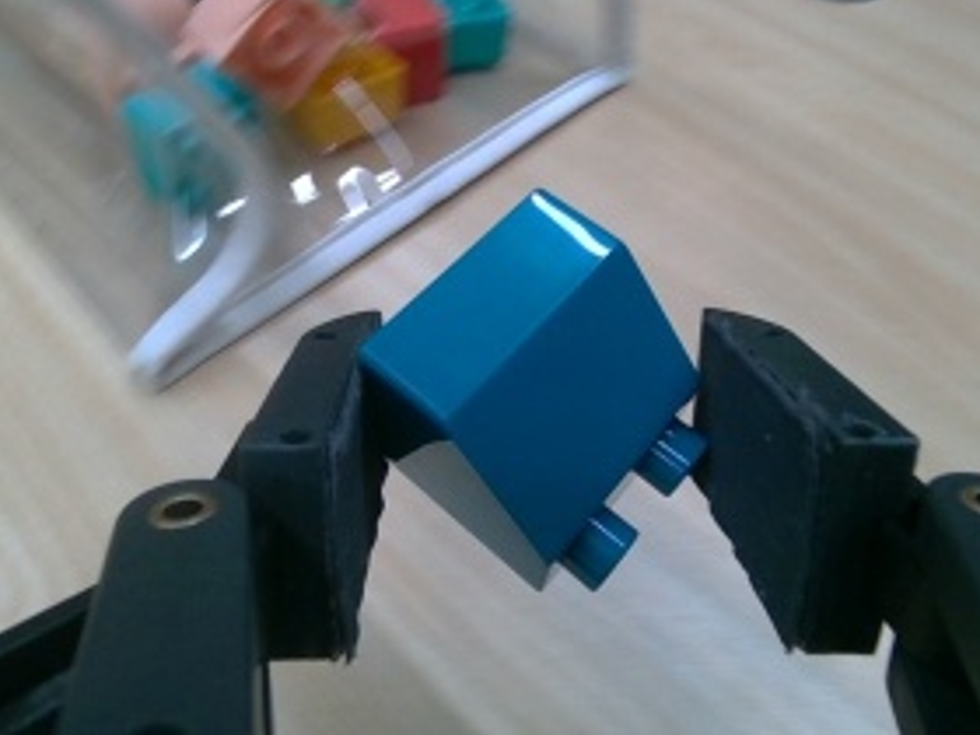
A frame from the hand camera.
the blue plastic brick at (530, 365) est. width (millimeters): 36
